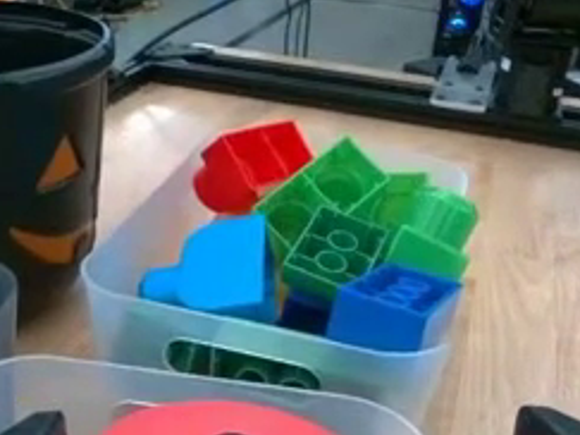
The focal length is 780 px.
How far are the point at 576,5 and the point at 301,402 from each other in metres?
0.55

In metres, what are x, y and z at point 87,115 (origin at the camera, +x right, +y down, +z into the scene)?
(-0.095, -0.047, 0.358)

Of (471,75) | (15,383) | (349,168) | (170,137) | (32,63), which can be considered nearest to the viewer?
(15,383)

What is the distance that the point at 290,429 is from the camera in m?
0.20

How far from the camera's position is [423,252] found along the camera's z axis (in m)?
0.32

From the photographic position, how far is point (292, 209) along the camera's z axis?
0.37 m

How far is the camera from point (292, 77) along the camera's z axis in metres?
0.80

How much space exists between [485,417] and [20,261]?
0.747 ft

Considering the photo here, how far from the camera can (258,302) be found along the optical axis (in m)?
0.30

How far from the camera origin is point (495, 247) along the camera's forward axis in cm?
52.0

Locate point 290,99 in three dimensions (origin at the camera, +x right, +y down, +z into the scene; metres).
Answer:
(-0.002, -0.112, 0.769)

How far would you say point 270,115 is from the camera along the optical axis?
0.73 metres

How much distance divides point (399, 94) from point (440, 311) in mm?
505

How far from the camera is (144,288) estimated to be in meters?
0.32

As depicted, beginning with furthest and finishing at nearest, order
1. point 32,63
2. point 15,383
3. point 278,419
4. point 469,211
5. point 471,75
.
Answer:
1. point 471,75
2. point 32,63
3. point 469,211
4. point 15,383
5. point 278,419

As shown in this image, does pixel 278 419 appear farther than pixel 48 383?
No

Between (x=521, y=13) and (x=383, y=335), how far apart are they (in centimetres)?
49.4

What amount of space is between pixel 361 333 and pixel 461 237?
0.08m

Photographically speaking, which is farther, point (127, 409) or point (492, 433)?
point (492, 433)

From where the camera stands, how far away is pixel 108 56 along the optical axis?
14.22 inches

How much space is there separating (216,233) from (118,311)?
0.07m

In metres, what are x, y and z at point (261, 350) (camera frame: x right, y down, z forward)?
(-0.011, 0.049, 0.284)

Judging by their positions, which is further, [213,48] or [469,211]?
[213,48]
